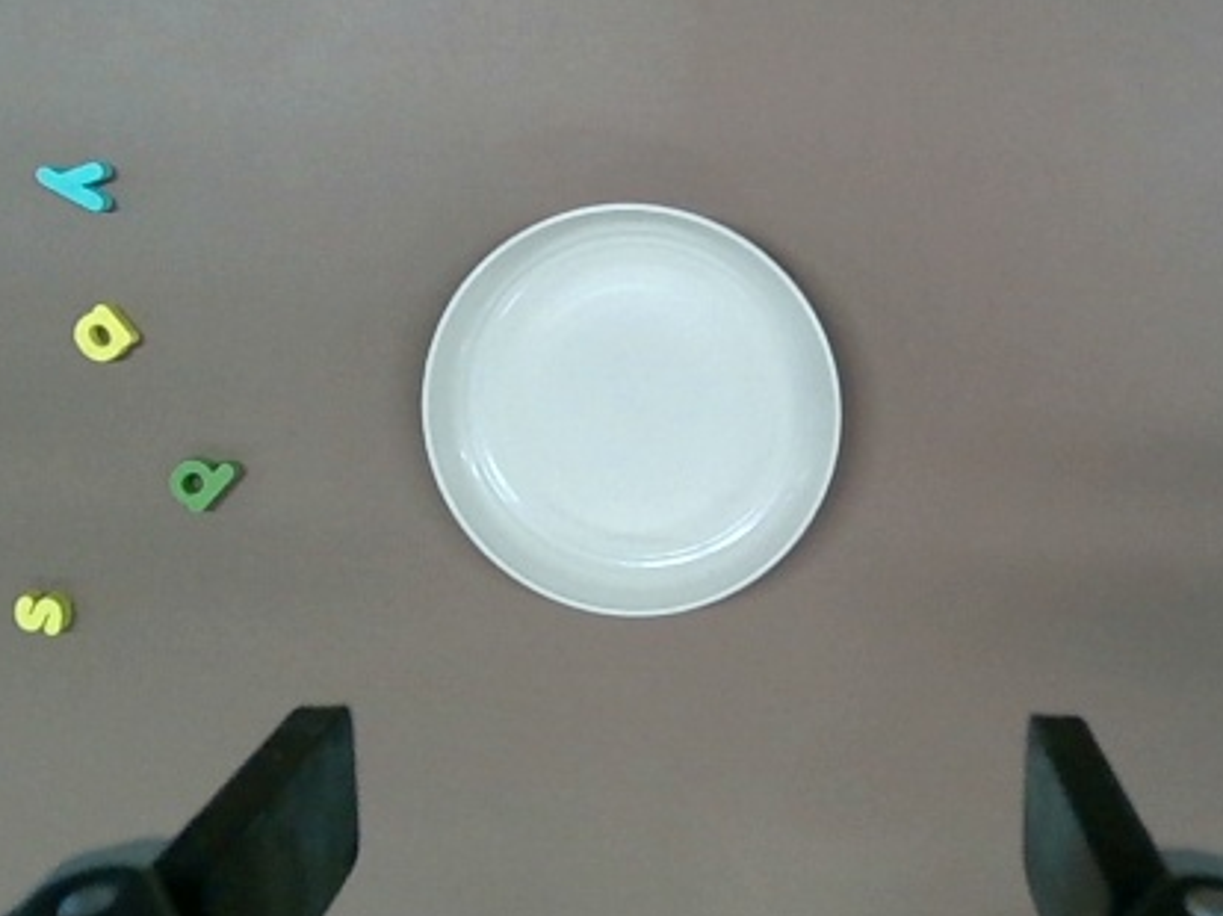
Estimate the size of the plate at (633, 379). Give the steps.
True span ≈ 19.9 cm
Opposite edges: (423, 410), (840, 410)
Span in the image = 840 − 423 = 417 px
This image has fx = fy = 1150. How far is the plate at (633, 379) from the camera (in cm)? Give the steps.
Distance from the camera = focal length × true span / span in the image = 1150 × 19.9 / 417 = 54.9 cm
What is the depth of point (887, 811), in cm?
59.1
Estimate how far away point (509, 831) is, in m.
0.600
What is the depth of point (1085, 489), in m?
0.564
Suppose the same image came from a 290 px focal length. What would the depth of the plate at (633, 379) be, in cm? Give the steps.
Distance from the camera = focal length × true span / span in the image = 290 × 19.9 / 417 = 13.8 cm
